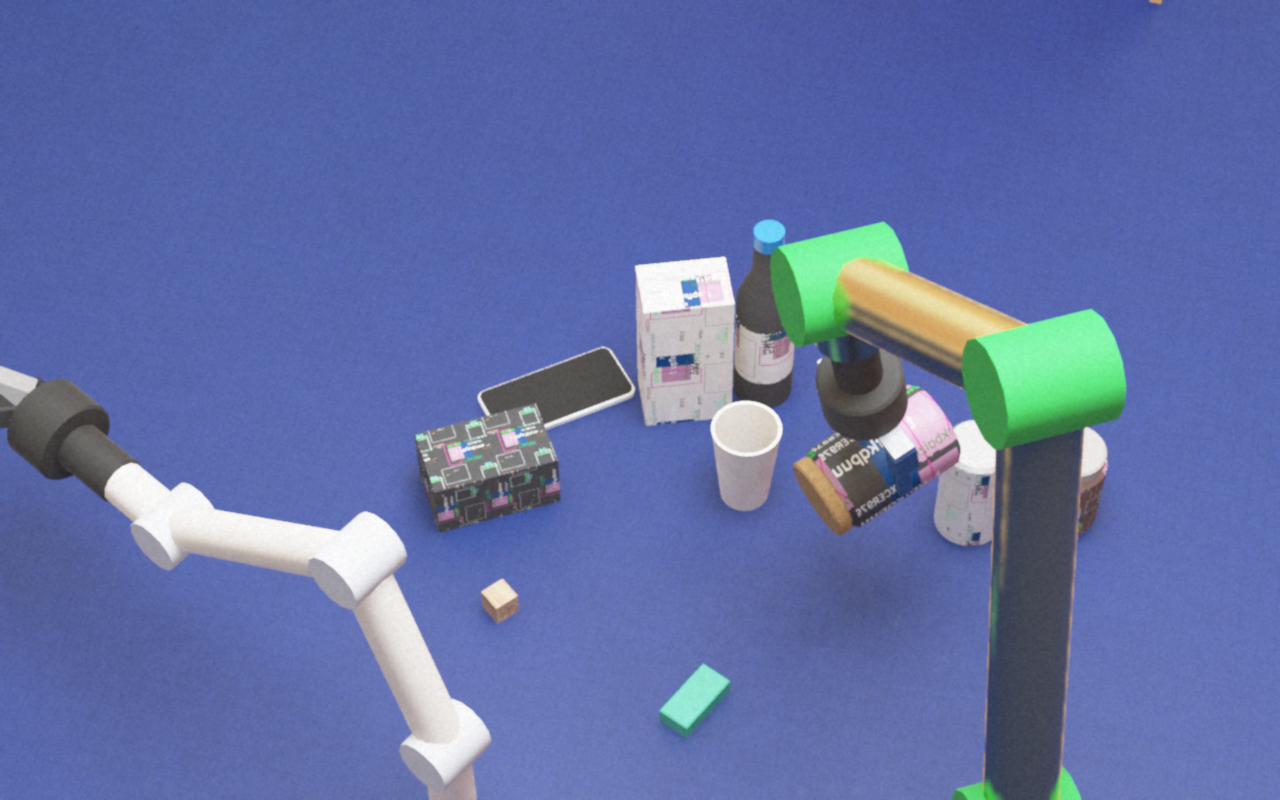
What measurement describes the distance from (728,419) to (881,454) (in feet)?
0.897

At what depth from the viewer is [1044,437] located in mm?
1576

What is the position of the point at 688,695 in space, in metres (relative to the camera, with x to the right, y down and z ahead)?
(0.045, 0.273, 2.117)

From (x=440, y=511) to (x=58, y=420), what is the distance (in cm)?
40.1

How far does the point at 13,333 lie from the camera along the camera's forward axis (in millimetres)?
2444

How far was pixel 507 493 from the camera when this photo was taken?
225.2 cm

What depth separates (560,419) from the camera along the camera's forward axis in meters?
2.347

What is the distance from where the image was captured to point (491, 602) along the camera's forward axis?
85.82 inches

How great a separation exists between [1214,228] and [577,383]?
28.80 inches

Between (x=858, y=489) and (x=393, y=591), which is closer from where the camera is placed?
(x=393, y=591)

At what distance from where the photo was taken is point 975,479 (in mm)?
2161

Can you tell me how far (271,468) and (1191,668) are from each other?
0.924m

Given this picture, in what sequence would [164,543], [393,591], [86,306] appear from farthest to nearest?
[86,306], [164,543], [393,591]

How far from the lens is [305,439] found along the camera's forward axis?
234.5 cm

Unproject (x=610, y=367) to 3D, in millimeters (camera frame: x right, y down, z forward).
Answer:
(-31, -34, 2391)

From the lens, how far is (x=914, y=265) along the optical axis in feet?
8.174

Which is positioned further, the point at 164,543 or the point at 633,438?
the point at 633,438
